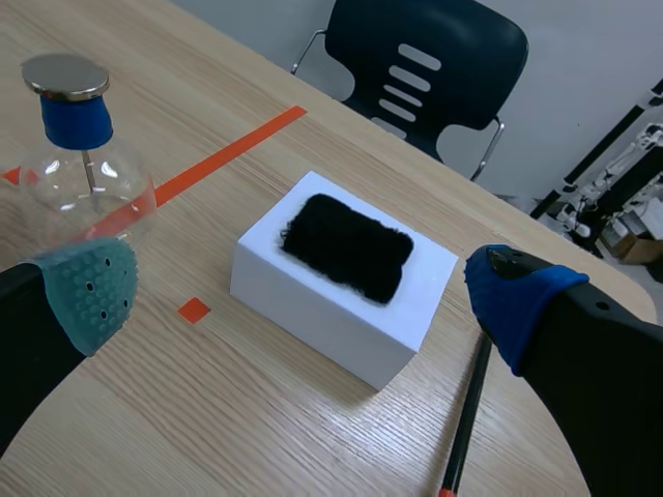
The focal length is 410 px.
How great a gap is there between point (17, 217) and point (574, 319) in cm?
42.4

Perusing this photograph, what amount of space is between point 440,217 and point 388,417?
26.4 centimetres

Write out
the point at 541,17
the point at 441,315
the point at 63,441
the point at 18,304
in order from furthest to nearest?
the point at 541,17 → the point at 441,315 → the point at 63,441 → the point at 18,304

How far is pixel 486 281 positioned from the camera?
0.349 ft

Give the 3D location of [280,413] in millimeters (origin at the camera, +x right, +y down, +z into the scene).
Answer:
(-44, 128, 310)

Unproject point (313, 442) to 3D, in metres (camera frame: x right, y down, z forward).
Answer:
(-0.019, 0.148, 0.303)

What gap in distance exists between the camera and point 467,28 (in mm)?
880

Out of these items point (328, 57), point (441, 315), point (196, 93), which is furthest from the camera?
point (328, 57)

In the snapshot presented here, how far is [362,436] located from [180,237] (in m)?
0.240

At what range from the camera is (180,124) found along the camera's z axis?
481 mm

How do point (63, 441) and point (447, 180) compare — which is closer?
point (63, 441)

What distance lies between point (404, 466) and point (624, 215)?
6.233 ft

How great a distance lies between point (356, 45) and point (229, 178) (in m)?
0.682

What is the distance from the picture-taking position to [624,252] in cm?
179.3

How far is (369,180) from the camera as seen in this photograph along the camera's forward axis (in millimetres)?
513

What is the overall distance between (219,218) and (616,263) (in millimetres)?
1970

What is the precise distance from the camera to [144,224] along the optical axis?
1.123 ft

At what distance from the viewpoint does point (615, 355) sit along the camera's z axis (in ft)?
0.226

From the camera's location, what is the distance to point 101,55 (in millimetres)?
520

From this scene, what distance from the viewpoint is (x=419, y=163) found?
22.36 inches

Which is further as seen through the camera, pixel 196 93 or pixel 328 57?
pixel 328 57

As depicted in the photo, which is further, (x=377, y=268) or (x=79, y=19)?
(x=79, y=19)

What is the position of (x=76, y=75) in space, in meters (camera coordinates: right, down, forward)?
(-0.163, -0.107, 0.249)
